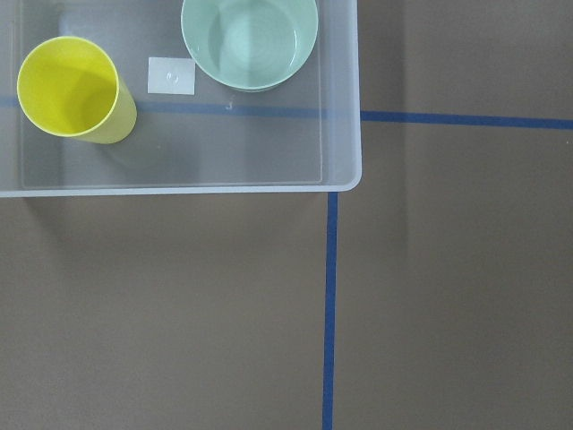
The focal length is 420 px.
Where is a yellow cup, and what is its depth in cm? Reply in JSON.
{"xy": [72, 90], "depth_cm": 37.6}
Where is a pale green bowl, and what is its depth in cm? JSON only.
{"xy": [249, 40], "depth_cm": 40.7}
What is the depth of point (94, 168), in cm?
39.9
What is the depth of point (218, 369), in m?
0.40
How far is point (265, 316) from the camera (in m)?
0.41
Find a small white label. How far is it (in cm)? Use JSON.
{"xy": [170, 75], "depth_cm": 40.5}
